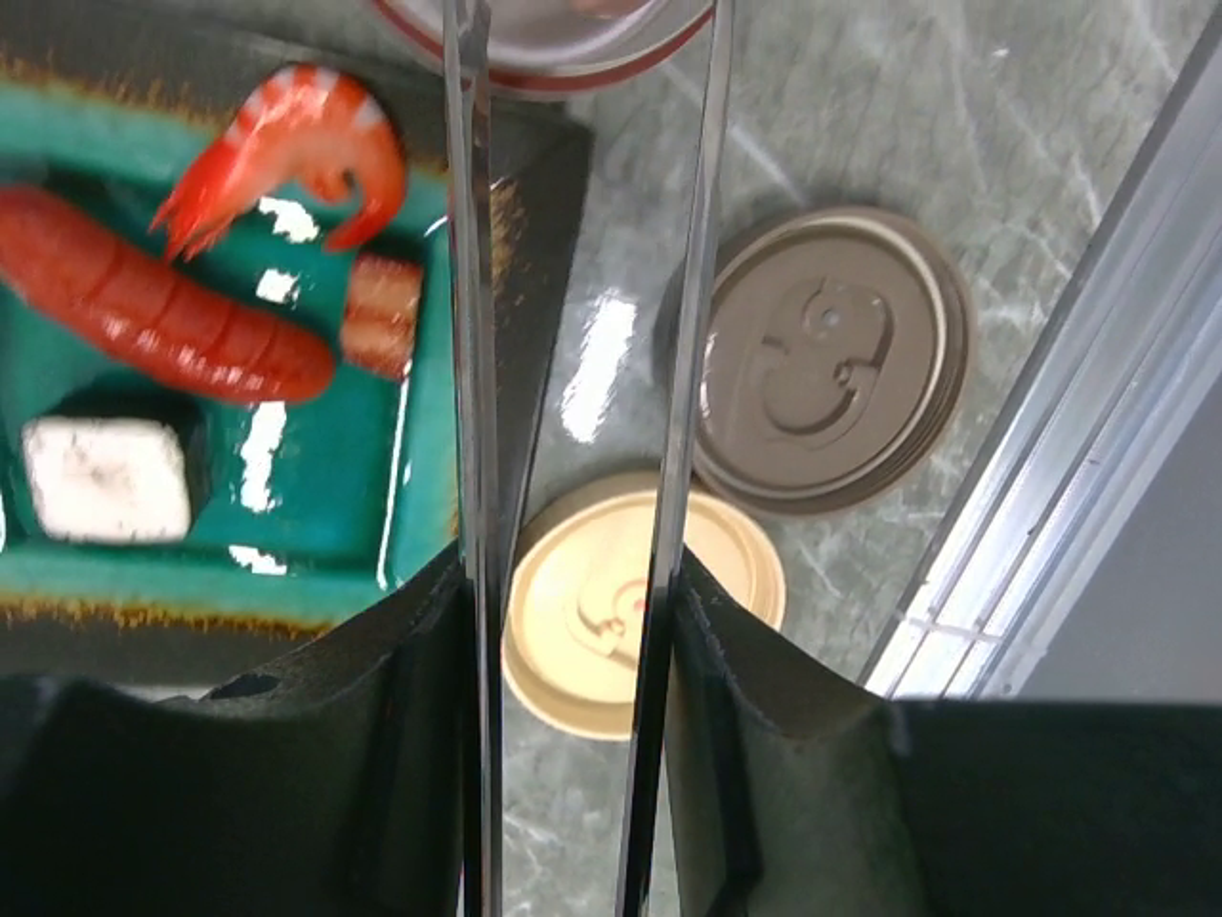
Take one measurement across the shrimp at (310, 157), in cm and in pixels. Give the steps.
Actual span ~ 5.6 cm
Opposite edges: (192, 165), (403, 152)
Span in pixels = sqrt((403 - 192)**2 + (165 - 152)**2) = 211 px
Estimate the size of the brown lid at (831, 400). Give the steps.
Actual span ~ 11.5 cm
Opposite edges: (818, 511), (855, 207)
Span in pixels = sqrt((855 - 818)**2 + (511 - 207)**2) = 306 px
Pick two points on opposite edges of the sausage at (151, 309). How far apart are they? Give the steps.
Actual span ~ 2.8 cm
Opposite edges: (124, 362), (172, 271)
Span in pixels = sqrt((172 - 124)**2 + (362 - 271)**2) = 103 px
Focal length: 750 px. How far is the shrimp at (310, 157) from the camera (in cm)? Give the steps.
Distance from the camera = focal length * actual span / span in pixels = 750 * 5.6 / 211 = 19.9 cm
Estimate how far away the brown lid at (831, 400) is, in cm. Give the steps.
Distance from the camera = focal length * actual span / span in pixels = 750 * 11.5 / 306 = 28.2 cm
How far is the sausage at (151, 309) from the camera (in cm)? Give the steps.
Distance from the camera = focal length * actual span / span in pixels = 750 * 2.8 / 103 = 20.4 cm
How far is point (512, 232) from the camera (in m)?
0.23
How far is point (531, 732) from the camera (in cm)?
33.0
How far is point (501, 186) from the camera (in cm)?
22.1
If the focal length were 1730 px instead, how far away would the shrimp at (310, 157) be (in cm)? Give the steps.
Distance from the camera = focal length * actual span / span in pixels = 1730 * 5.6 / 211 = 45.9 cm
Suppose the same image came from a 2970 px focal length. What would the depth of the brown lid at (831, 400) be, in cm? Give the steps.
Distance from the camera = focal length * actual span / span in pixels = 2970 * 11.5 / 306 = 111.6 cm
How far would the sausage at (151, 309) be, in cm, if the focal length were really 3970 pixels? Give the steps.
Distance from the camera = focal length * actual span / span in pixels = 3970 * 2.8 / 103 = 107.9 cm
